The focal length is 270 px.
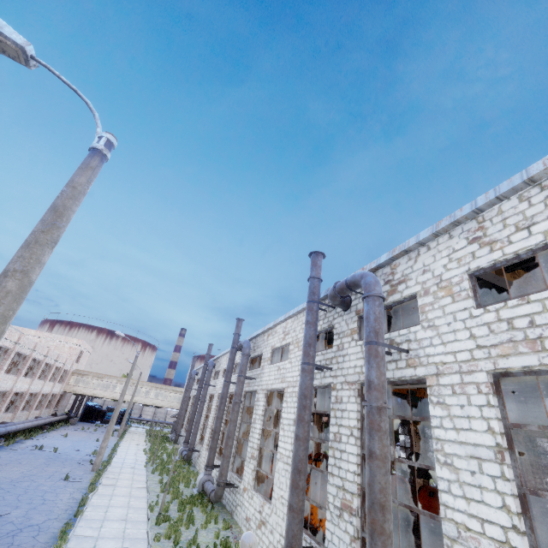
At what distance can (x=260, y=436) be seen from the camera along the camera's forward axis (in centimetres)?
1627

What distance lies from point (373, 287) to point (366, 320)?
1.14 metres

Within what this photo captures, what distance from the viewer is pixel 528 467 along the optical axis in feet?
60.5

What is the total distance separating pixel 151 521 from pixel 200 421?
63.4 feet

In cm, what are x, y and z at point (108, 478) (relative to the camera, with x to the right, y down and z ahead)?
(-1181, 1456, 1953)

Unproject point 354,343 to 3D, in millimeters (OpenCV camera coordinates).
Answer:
(3127, 2726, 10703)

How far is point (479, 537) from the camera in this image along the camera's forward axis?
5.37 metres

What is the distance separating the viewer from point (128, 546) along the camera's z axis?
36.3 feet

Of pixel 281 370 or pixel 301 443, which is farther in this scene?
pixel 281 370

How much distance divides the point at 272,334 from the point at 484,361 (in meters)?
14.1

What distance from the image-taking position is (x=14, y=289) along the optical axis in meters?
3.14

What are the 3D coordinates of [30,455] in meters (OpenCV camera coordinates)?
(-19.55, 14.60, 21.98)

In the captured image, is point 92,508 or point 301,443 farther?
point 92,508

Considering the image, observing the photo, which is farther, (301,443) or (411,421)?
(411,421)

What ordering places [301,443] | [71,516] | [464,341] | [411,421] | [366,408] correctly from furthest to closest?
[411,421] → [71,516] → [301,443] → [366,408] → [464,341]

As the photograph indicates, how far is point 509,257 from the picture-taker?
646 cm

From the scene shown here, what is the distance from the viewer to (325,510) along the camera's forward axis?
9.56 m

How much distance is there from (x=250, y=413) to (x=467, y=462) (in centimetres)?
1774

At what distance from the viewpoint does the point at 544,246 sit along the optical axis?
5.94 meters

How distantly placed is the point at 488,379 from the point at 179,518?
16218 mm

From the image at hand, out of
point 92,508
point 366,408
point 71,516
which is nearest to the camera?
point 366,408

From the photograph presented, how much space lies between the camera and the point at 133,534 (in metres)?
12.1

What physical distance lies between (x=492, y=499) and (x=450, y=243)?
236 inches
